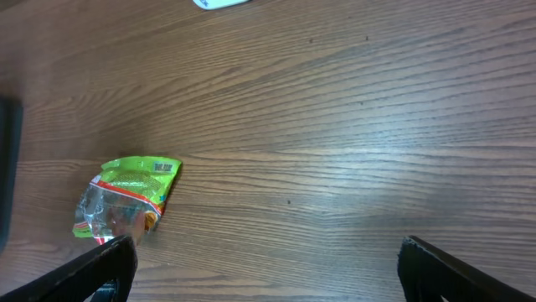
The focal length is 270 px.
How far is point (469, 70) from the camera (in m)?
0.269
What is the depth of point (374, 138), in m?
0.300
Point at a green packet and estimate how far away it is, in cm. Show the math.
Position in the image: (121, 205)
Opposite edges: (90, 184), (163, 211)
Size in the image = √((163 − 90)² + (211 − 184)²) = 78 px
Actual size ≈ 10.4 cm
Distance from the camera = focal length × actual size ÷ size in the image = 270 × 10.4 ÷ 78 = 36.0 cm
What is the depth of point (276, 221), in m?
0.337
